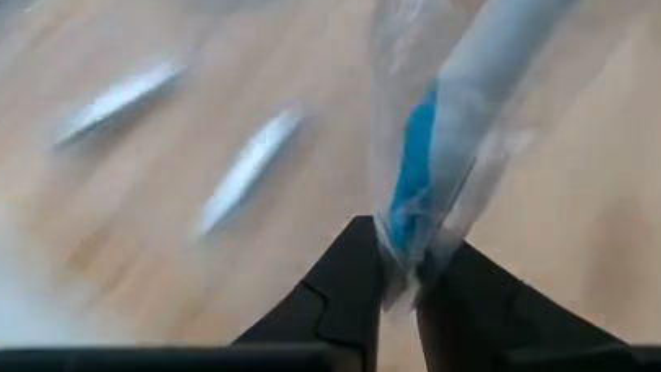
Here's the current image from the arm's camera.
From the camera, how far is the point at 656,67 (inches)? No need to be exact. 13
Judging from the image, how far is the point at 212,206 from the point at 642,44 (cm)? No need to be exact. 30
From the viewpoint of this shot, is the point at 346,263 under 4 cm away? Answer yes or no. No.
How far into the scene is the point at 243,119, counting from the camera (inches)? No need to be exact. 12
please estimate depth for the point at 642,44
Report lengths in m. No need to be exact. 0.34
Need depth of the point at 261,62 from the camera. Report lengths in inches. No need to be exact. 13
